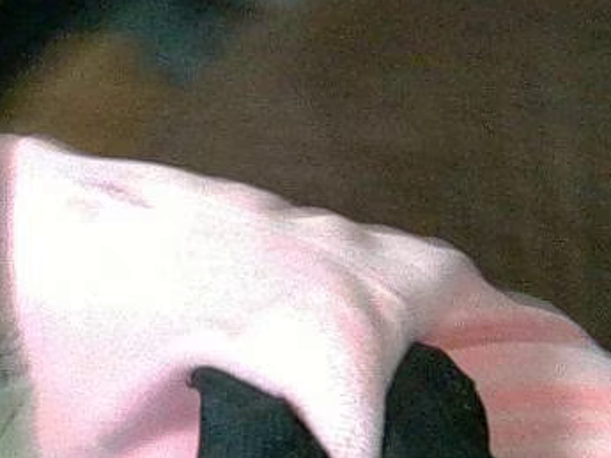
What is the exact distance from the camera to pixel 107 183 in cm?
16.3

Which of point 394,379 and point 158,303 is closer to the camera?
point 394,379

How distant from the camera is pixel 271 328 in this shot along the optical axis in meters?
0.082

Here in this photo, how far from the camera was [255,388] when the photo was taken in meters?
0.076

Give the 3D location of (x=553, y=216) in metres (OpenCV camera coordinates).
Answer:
(0.169, -0.007, 0.505)

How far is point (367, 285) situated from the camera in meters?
0.099

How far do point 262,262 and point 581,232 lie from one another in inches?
16.86

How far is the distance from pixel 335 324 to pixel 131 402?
0.050m

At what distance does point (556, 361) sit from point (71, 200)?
0.348ft

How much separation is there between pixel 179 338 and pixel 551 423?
5.8 cm

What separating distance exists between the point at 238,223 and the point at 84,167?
0.180 feet

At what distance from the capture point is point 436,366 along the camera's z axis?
79mm

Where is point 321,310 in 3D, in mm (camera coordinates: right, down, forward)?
(2, 10, 83)

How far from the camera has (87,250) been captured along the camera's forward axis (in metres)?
0.144

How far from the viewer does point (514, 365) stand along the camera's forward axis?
0.407 ft

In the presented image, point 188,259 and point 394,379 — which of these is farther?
point 188,259

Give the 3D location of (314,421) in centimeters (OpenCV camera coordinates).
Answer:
(0.1, 1.9, 7.0)

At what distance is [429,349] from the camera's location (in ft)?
0.277

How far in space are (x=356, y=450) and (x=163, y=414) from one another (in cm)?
5.1

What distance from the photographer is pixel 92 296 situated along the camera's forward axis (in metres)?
0.133
